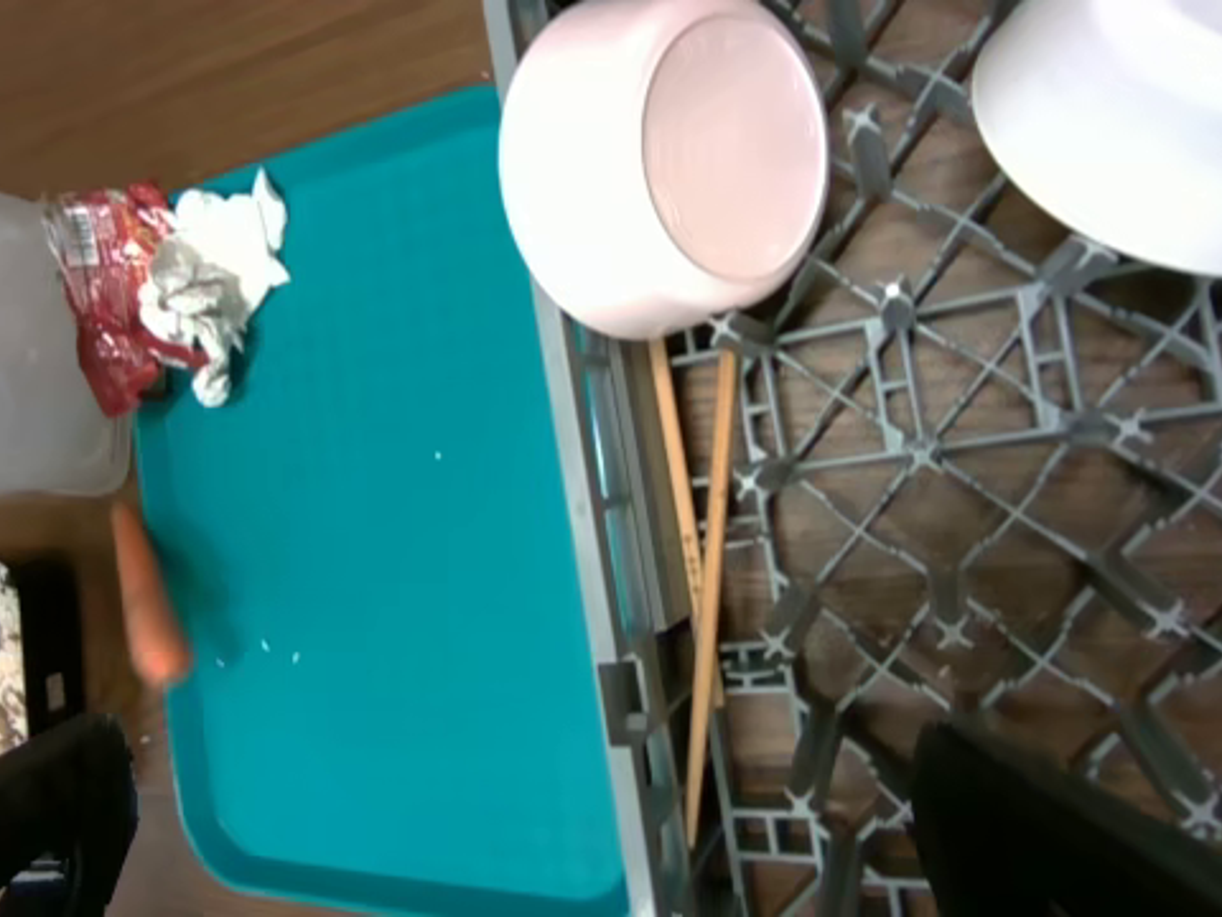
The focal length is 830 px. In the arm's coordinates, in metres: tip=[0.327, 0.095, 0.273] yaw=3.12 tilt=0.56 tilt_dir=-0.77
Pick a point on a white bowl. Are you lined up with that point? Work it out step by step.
White bowl: at (663, 115)
Spot straight below the gripper: (800, 506)
Error right in the picture ≈ -0.028 m
Error up in the picture ≈ 0.125 m
Picture right, in the arm's axes = (cos(yaw), sin(yaw)) = (cos(3.12), sin(3.12)) = (-1.000, 0.022)
Picture up, in the arm's axes = (-sin(yaw), cos(yaw)) = (-0.022, -1.000)
Move = error right × picture right + error up × picture up = -0.028 × (-1.000, 0.022) + 0.125 × (-0.022, -1.000) = (0.025, -0.126) m
Goal = tip + move = (0.327, 0.095) + (0.025, -0.126) = (0.352, -0.031) m
Length of the move = √(0.025² + (-0.126)²) = 0.128 m
Lined up (within 0.02 m)? 0.128 ≥ 0.02, so no
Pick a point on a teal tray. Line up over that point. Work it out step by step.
Teal tray: at (390, 760)
Spot straight below the gripper: (800, 506)
Error right in the picture ≈ -0.208 m
Error up in the picture ≈ -0.151 m
Picture right, in the arm's axes = (cos(yaw), sin(yaw)) = (cos(3.12), sin(3.12)) = (-1.000, 0.022)
Picture up, in the arm's axes = (-sin(yaw), cos(yaw)) = (-0.022, -1.000)
Move = error right × picture right + error up × picture up = -0.208 × (-1.000, 0.022) + (-0.151) × (-0.022, -1.000) = (0.211, 0.146) m
Goal = tip + move = (0.327, 0.095) + (0.211, 0.146) = (0.538, 0.241) m
Length of the move = √(0.211² + 0.146²) = 0.257 m
Lined up already (within 0.02 m)? 0.257 ≥ 0.02, so no
